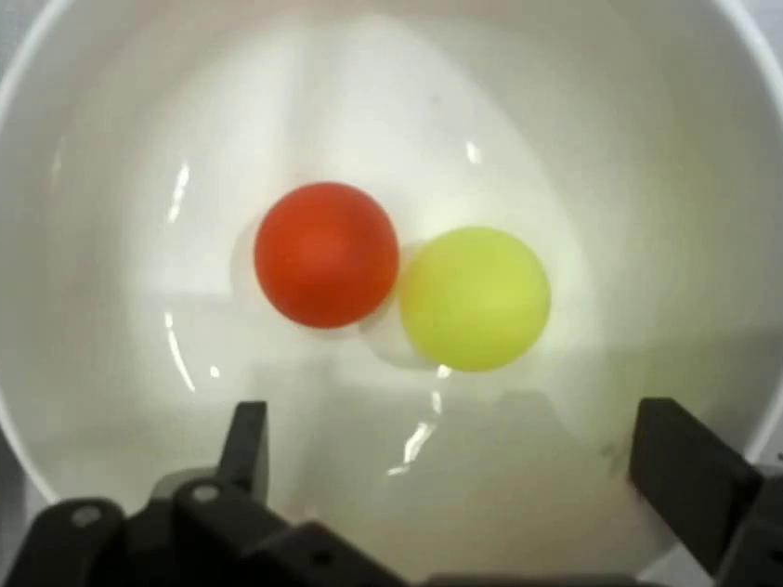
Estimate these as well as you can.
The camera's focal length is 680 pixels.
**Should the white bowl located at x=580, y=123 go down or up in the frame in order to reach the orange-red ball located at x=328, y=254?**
Down

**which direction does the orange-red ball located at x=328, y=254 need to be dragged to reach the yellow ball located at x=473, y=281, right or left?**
Right

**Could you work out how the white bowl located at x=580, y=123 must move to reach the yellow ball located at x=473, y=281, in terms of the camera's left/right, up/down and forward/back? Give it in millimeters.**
Left 28 mm; down 42 mm; forward 1 mm

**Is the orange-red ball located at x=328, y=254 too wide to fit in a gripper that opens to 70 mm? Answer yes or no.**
No

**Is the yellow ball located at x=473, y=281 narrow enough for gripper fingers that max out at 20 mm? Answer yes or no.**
No

